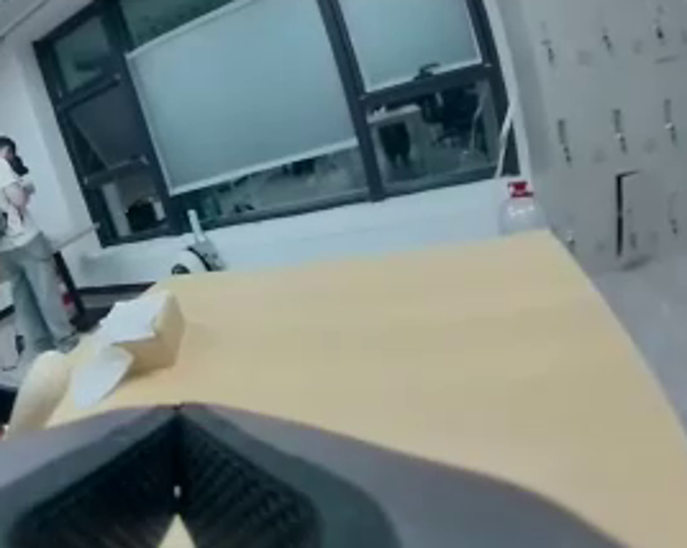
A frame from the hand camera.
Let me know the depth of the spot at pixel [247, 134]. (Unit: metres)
2.738 metres, roughly.
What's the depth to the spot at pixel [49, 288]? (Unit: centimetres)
Approximately 195.9 centimetres.
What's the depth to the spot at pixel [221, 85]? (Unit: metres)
Looks like 2.581 metres.
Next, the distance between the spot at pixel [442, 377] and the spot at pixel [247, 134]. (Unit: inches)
Estimated: 102.9 inches.
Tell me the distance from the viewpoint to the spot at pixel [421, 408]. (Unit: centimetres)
Looks like 50.8 centimetres.
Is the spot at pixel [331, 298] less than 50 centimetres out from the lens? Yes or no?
no
